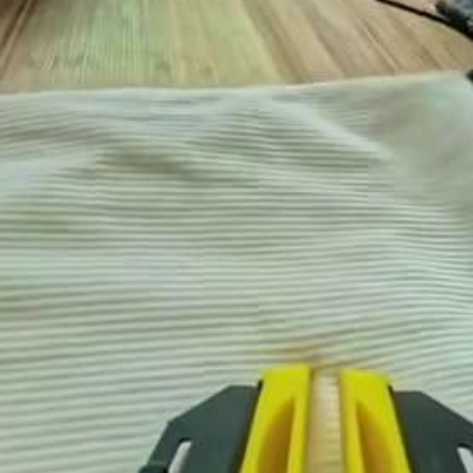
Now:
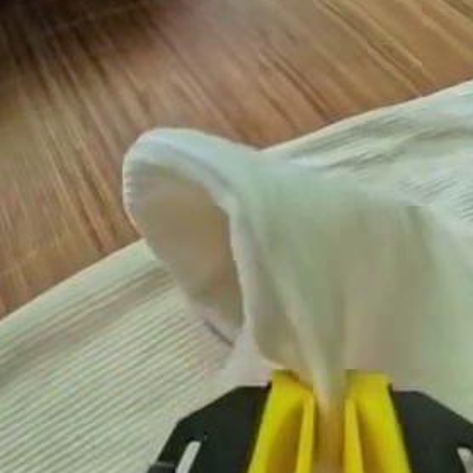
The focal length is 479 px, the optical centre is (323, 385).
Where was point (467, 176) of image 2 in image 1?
[18, 195]
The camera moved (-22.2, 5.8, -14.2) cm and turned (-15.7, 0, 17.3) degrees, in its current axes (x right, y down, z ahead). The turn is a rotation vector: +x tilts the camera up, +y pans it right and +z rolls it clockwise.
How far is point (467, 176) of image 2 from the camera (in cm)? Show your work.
Same point in image 1: (18, 195)
Lens distortion: too large to triangulate
Estimated depth ~ 27.1 cm
